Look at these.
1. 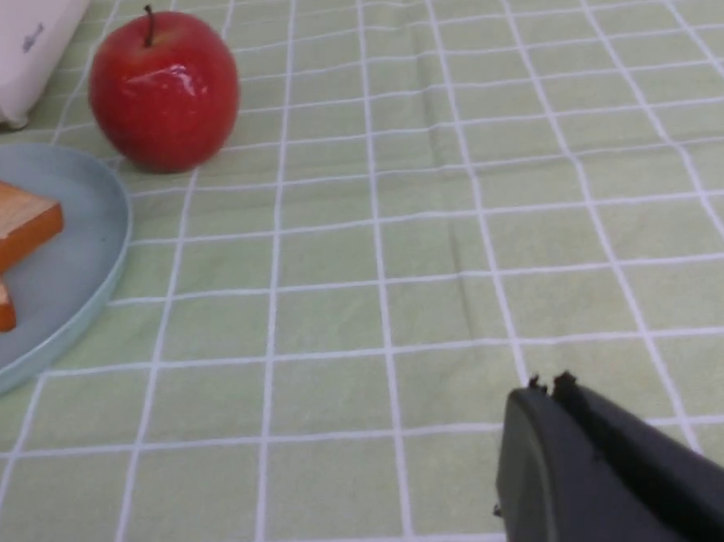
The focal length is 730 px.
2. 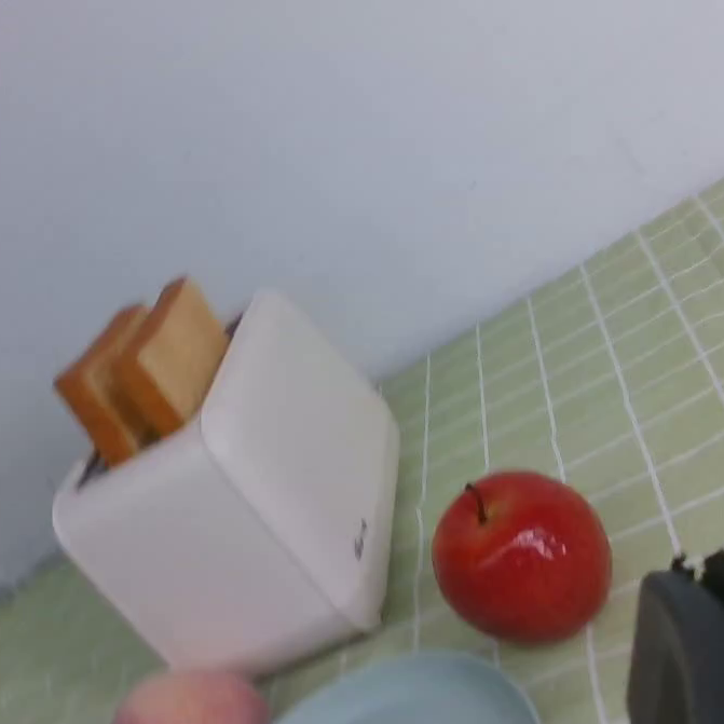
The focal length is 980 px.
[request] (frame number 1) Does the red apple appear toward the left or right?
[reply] left
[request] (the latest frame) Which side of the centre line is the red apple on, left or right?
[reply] right
